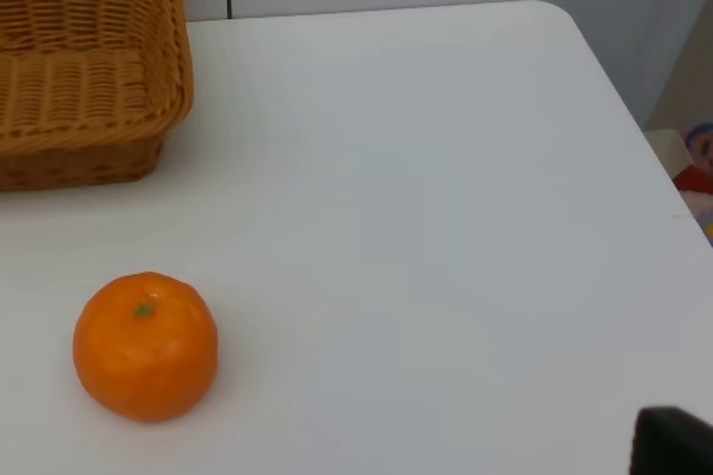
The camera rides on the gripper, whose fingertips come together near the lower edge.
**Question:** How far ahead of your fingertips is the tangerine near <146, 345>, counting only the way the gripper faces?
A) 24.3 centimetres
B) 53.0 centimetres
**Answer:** A

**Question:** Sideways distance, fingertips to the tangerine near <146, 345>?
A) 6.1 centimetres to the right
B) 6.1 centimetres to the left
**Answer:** B

